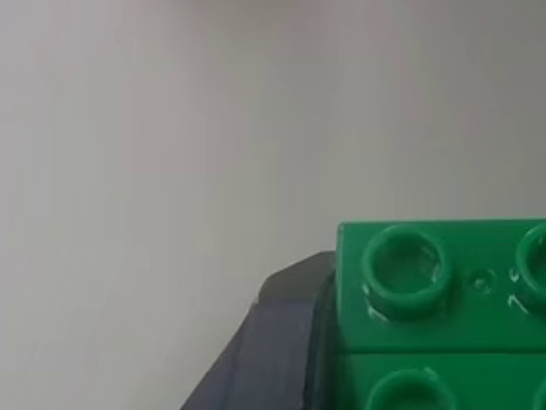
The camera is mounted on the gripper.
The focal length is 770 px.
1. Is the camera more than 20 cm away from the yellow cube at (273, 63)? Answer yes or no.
Not in view
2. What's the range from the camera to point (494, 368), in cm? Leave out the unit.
7.6
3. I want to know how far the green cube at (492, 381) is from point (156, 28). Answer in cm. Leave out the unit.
9.5
